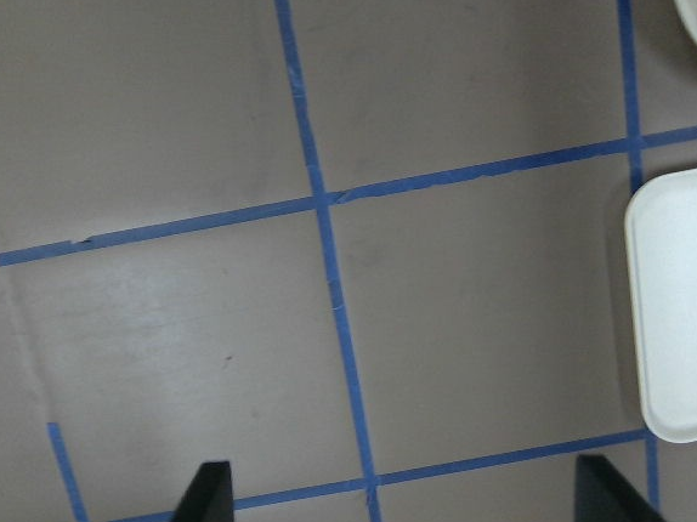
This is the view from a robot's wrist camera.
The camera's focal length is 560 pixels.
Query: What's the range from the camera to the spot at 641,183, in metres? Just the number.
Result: 0.424
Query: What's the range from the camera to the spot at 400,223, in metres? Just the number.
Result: 0.430
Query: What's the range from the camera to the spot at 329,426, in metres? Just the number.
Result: 0.464
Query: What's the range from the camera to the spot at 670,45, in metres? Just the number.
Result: 0.403
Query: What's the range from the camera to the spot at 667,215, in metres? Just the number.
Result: 0.426
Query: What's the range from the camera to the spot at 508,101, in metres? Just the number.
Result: 0.411
